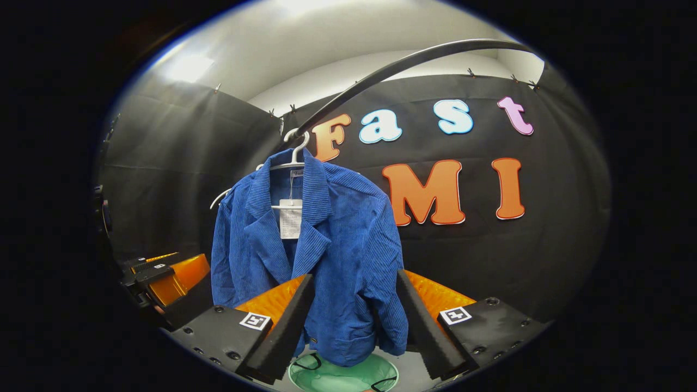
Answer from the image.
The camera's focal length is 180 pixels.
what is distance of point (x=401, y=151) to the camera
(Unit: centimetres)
roughly 80 cm
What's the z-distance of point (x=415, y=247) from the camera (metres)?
roughly 0.75 m
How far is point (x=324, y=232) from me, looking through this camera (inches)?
roughly 12 in
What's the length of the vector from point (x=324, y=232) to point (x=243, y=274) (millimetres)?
roughly 245 mm
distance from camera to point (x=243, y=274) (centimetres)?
roughly 32 cm
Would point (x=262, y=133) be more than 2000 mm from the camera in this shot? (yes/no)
no
